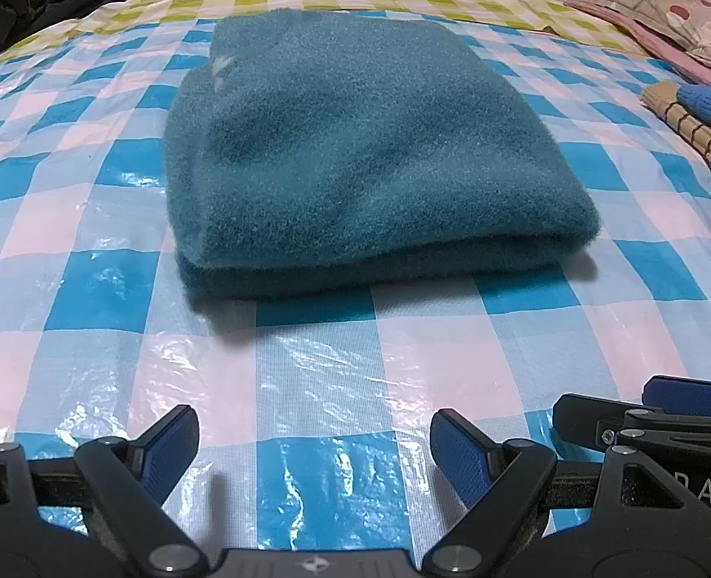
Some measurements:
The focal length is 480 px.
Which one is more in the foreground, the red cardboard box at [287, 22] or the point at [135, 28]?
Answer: can't see any red cardboard box
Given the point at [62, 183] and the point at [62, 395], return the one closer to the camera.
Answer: the point at [62, 395]
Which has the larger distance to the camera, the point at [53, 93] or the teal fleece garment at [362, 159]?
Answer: the point at [53, 93]
